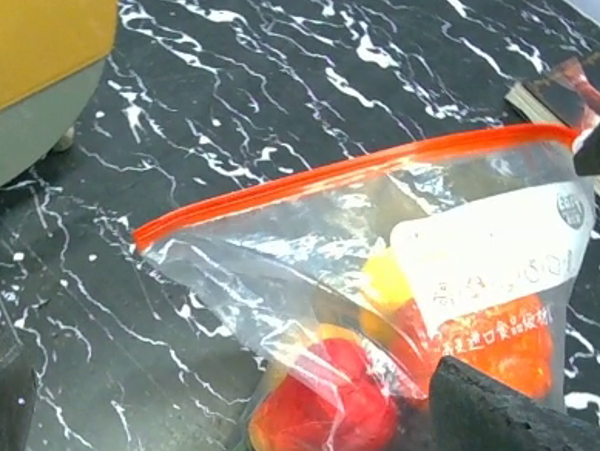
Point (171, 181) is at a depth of 49 centimeters.
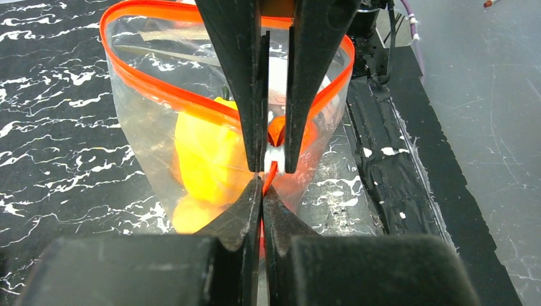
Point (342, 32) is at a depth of 9 centimeters.
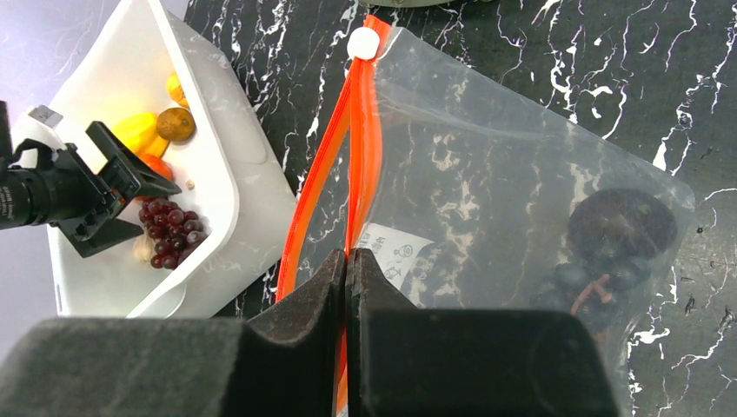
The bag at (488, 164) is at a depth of 39 centimeters.
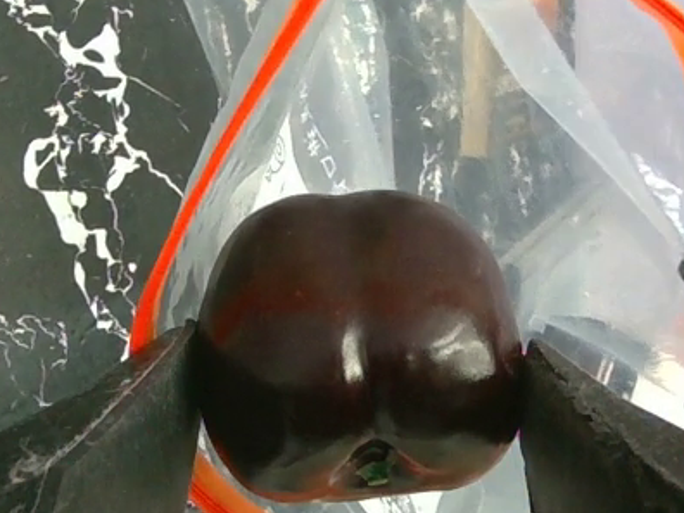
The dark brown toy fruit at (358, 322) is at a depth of 12 centimeters.
